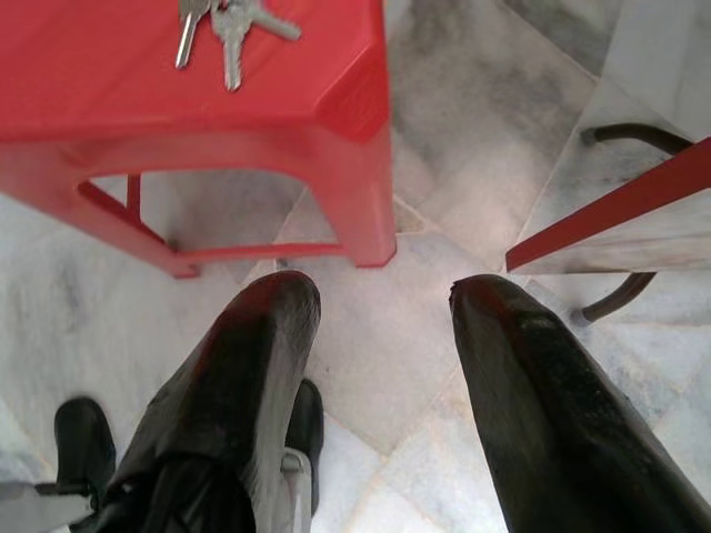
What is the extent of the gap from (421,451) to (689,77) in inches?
27.03

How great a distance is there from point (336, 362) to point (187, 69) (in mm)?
485

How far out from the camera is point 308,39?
227 mm

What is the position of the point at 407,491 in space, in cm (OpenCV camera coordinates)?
(7.1, 31.9, 62.4)

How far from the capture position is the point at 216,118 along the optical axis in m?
0.225

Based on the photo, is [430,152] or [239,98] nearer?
[239,98]

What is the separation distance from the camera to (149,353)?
0.650 m

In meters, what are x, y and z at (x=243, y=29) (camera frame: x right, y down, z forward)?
(-0.056, -0.116, 0.226)

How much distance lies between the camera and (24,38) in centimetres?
23.5

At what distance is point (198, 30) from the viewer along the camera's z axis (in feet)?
0.754

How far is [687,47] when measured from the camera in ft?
2.268

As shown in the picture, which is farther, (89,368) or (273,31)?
(89,368)

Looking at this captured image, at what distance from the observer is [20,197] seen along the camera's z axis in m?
0.305

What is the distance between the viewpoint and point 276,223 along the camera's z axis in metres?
0.666

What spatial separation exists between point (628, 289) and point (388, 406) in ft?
1.122

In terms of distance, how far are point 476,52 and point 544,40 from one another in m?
0.108

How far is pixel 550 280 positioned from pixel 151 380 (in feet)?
1.938

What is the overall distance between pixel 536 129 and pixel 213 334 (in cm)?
70.6

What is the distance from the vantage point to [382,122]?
0.874 feet

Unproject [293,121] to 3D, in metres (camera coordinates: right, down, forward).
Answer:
(-0.031, -0.070, 0.227)

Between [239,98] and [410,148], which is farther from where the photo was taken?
[410,148]
